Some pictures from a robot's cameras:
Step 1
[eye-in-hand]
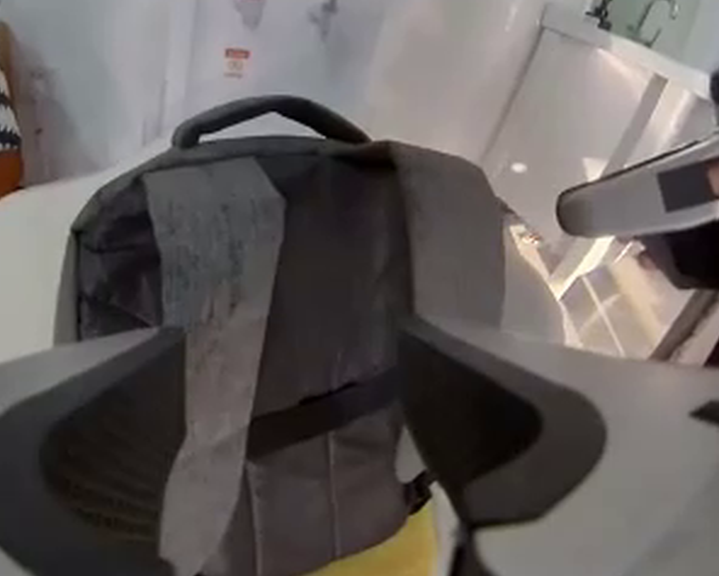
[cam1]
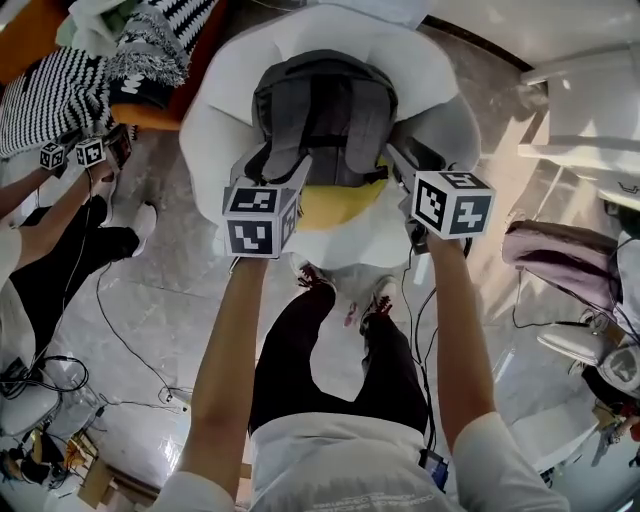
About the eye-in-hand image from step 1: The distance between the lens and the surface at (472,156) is 1170mm.
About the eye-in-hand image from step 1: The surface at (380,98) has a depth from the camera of 842mm.
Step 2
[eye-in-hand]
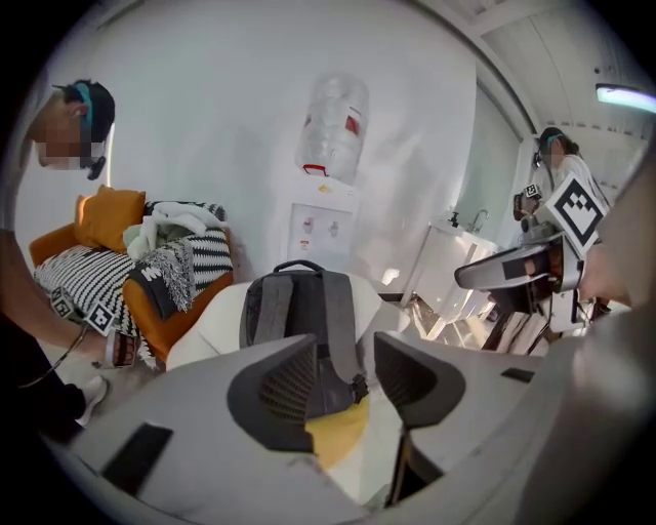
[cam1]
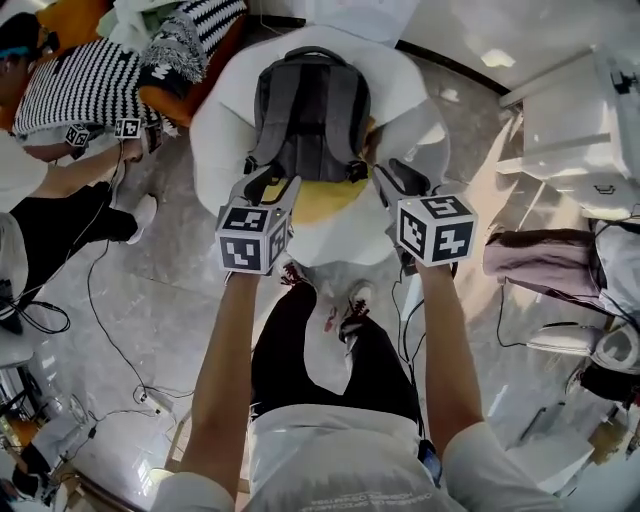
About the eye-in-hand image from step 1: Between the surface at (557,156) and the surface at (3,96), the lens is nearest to the surface at (3,96).
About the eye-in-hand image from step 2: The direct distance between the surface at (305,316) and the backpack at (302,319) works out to 10mm.
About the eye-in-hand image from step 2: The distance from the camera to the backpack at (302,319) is 321mm.
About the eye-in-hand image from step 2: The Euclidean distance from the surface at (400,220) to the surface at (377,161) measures 420mm.
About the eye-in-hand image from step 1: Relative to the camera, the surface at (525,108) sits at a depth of 1032mm.
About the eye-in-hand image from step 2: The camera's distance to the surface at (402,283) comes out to 1254mm.
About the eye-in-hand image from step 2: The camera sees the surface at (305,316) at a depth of 324mm.
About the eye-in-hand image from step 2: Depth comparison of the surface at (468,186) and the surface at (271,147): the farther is the surface at (468,186).
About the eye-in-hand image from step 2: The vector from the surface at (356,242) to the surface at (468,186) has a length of 1146mm.
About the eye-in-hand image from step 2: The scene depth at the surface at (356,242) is 994mm.
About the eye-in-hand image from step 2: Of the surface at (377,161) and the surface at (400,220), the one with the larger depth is the surface at (400,220).
